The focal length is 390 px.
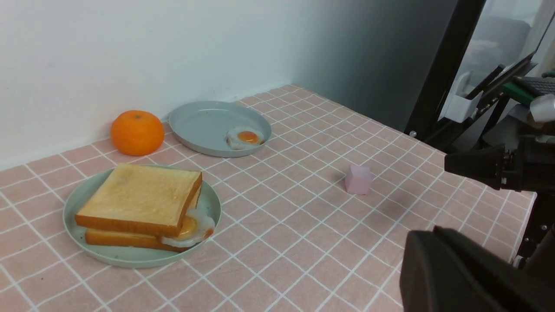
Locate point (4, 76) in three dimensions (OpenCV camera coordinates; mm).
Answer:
(-352, -107, 500)

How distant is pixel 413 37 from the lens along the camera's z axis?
5.174 feet

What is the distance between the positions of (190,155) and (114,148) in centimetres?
12.3

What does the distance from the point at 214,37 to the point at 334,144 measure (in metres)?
0.330

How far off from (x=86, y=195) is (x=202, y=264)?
19.0 centimetres

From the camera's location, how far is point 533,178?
1.489 ft

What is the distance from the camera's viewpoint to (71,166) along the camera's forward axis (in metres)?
0.596

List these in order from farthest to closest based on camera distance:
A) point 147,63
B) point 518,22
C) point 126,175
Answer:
point 518,22 → point 147,63 → point 126,175

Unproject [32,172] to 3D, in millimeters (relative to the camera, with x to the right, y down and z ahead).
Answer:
(-356, 17, 566)

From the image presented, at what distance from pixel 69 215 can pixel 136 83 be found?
266 mm

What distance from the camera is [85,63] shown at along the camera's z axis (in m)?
0.579

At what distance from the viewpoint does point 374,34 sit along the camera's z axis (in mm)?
1318

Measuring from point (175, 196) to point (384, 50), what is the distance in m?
1.154

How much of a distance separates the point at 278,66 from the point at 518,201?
1.976 feet

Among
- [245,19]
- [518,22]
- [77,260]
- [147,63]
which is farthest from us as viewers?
[518,22]

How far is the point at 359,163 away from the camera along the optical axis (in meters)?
0.787

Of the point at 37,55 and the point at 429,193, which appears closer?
the point at 37,55

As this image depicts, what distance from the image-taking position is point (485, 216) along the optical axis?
0.701m

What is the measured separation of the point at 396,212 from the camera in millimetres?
658

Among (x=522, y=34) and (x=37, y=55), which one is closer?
(x=37, y=55)

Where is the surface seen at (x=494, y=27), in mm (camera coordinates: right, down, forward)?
(511, -321, 942)

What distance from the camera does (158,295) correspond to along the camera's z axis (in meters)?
0.430

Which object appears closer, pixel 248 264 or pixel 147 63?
pixel 248 264
